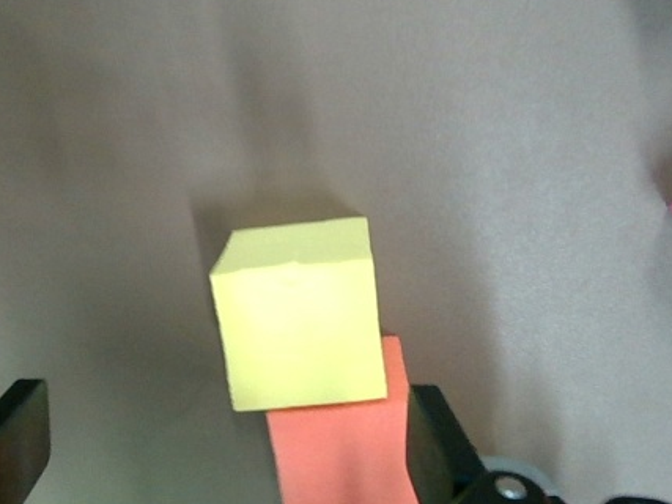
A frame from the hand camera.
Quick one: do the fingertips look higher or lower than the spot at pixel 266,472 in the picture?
higher
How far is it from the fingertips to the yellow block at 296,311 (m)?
0.07
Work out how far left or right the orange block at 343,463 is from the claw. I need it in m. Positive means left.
-0.04
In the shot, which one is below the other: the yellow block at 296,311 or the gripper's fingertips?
the gripper's fingertips
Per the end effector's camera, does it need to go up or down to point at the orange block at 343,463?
down
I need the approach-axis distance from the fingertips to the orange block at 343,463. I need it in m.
0.08
